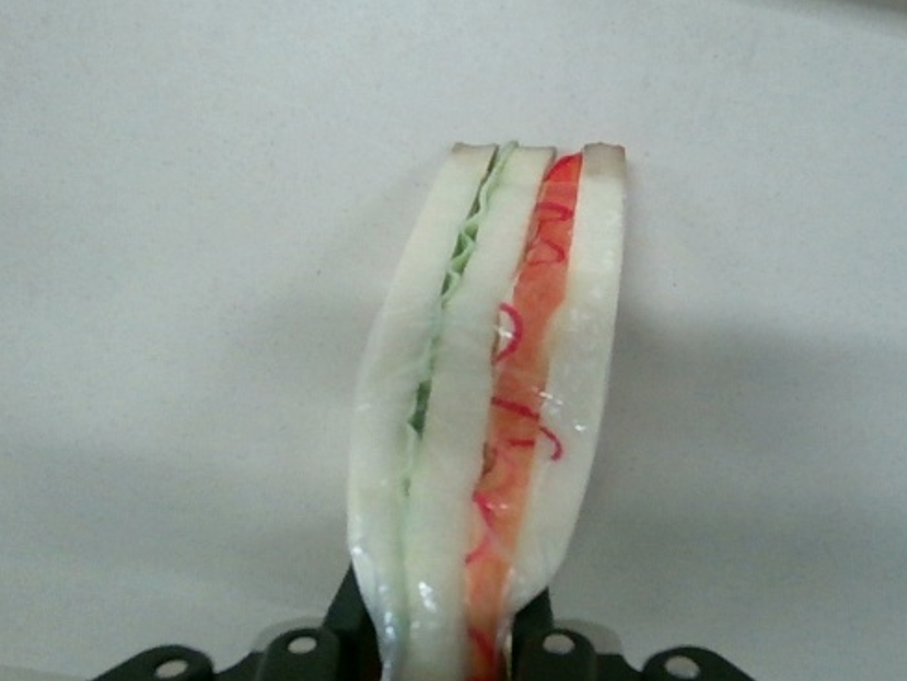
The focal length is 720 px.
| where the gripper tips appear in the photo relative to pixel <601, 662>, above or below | above |
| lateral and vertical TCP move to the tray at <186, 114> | 7.4 cm to the left, then 11.1 cm up |
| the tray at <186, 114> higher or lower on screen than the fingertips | higher |
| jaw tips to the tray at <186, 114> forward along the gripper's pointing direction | 4.9 cm |
